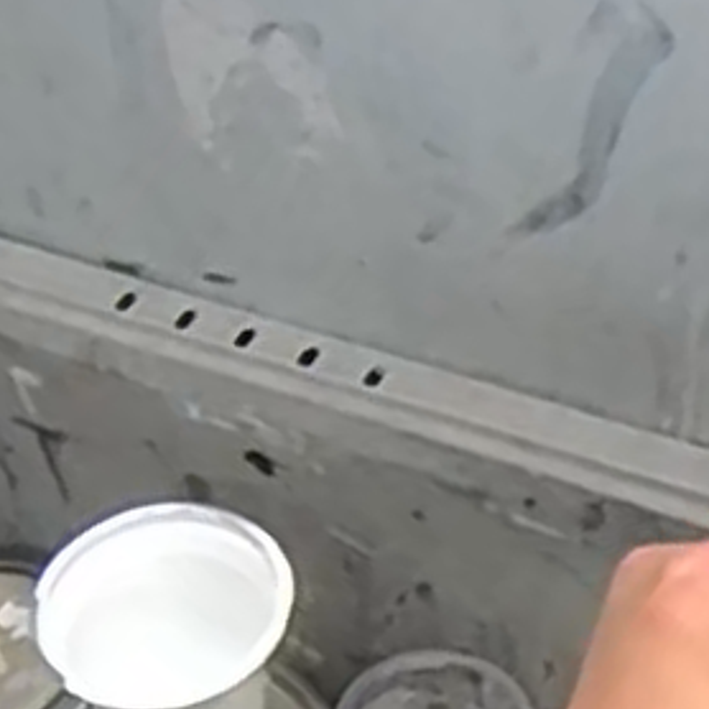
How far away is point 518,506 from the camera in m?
0.529

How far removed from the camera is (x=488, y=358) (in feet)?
1.774

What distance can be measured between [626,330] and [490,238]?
0.162ft

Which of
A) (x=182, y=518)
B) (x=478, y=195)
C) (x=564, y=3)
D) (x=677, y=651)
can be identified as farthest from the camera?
(x=182, y=518)

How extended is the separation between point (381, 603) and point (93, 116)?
22.4cm

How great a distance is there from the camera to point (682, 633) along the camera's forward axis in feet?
1.071

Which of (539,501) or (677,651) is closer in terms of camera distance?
(677,651)

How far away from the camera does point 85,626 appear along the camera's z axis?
0.602m

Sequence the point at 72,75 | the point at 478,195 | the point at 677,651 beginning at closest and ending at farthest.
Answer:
the point at 677,651 → the point at 478,195 → the point at 72,75

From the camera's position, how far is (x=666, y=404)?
513 mm

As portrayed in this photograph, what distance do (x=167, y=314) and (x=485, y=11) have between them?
189 mm

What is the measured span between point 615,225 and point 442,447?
0.095 metres

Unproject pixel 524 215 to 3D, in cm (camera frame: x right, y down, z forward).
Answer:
(5.1, -4.2, 49.3)

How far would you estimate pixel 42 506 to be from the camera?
29.64 inches

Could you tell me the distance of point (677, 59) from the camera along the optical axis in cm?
43.4

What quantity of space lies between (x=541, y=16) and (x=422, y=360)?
15.2cm

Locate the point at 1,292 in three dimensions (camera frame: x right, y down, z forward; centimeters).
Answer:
(-12.9, -2.3, 59.1)

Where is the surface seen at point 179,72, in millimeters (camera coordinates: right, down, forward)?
(-56, -91, 522)

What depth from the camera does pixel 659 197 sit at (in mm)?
464

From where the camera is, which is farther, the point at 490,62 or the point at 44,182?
the point at 44,182

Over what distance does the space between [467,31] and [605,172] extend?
56 millimetres

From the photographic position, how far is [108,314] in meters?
0.581

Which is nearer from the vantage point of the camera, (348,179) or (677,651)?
(677,651)
